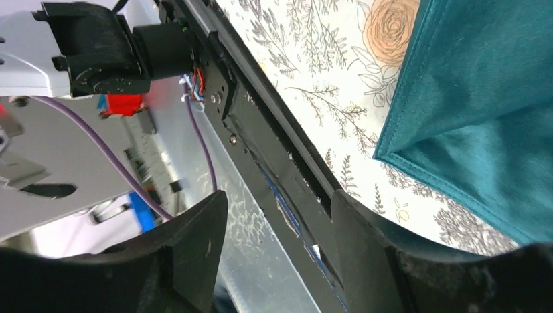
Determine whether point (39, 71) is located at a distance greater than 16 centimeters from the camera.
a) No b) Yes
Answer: b)
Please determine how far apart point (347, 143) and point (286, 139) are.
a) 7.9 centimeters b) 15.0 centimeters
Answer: a)
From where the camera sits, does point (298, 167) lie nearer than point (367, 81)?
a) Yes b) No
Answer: b)
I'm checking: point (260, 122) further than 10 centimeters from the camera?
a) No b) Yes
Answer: b)
